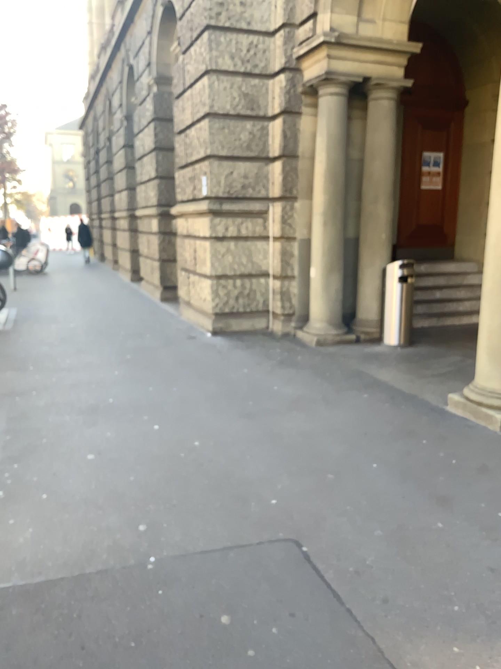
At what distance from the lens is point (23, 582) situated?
238cm

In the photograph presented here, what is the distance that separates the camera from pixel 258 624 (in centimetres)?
217

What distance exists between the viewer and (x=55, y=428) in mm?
4082

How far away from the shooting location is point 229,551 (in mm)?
2641

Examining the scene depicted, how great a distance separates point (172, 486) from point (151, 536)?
1.68ft

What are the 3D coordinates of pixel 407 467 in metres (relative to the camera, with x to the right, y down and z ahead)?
(0.98, 0.88, 3.51)

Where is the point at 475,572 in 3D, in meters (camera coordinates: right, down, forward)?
(1.01, 1.09, 2.51)

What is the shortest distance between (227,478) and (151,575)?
3.22ft

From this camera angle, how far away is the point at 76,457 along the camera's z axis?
3611 mm

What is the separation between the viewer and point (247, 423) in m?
4.25

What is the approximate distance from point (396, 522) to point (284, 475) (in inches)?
29.8

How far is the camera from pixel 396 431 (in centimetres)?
408

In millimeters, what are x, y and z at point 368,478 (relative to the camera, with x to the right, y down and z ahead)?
(712, 907, 3377)

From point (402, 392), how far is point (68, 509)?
9.94ft

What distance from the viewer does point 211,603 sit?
7.46ft

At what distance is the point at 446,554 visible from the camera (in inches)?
104

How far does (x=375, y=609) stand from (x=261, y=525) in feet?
2.48
